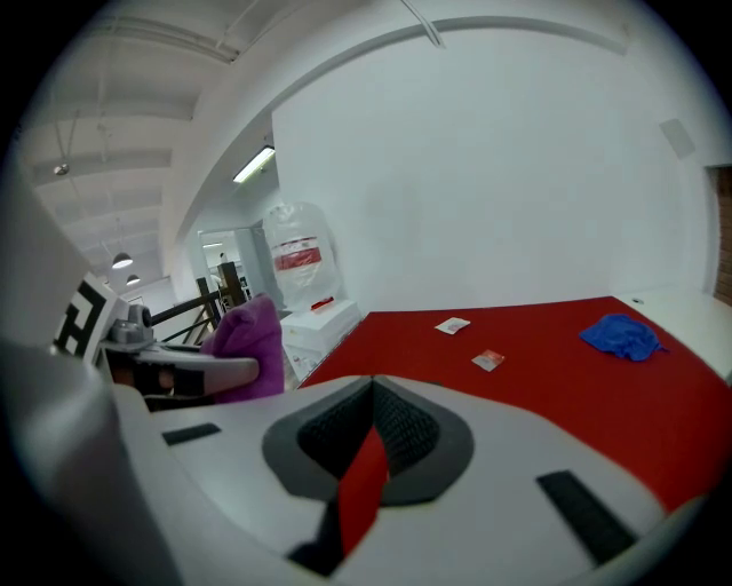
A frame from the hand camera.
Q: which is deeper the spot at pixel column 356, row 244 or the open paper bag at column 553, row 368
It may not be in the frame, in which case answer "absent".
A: absent
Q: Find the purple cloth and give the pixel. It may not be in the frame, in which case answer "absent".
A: column 247, row 340
